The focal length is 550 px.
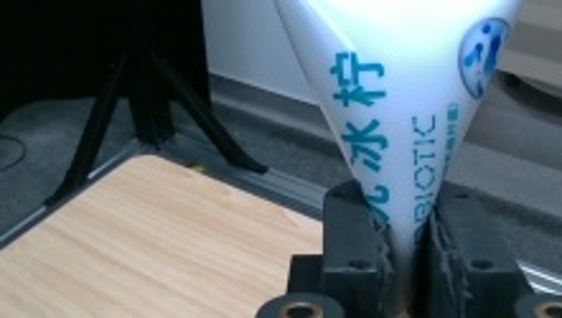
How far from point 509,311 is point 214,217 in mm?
495

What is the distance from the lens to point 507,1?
0.078 metres

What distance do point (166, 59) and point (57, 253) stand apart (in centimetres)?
101.2

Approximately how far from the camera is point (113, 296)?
1.577 feet

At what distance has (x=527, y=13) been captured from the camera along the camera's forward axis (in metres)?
1.228

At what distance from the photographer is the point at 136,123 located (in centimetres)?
166.3

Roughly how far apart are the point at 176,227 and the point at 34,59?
4.168 ft

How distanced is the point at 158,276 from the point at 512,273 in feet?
1.493

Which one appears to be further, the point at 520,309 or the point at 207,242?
the point at 207,242

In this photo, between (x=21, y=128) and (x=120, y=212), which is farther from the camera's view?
(x=21, y=128)

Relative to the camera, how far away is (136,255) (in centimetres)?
51.9

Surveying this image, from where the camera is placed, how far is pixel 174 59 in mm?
1493

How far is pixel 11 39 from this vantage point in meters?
1.549

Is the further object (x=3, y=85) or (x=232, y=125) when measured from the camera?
(x=232, y=125)

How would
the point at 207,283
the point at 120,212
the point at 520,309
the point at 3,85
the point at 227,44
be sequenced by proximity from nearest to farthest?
the point at 520,309
the point at 207,283
the point at 120,212
the point at 3,85
the point at 227,44

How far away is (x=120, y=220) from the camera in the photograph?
558 mm

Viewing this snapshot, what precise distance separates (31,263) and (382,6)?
512mm

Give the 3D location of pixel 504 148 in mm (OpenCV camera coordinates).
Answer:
(672, -31, 1596)

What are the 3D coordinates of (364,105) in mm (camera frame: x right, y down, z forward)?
(13, -8, 83)

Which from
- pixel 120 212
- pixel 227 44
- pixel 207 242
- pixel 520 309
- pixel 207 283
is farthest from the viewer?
pixel 227 44

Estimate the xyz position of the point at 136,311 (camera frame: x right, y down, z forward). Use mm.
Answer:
(-118, 127, 468)

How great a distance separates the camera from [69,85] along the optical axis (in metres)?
1.746
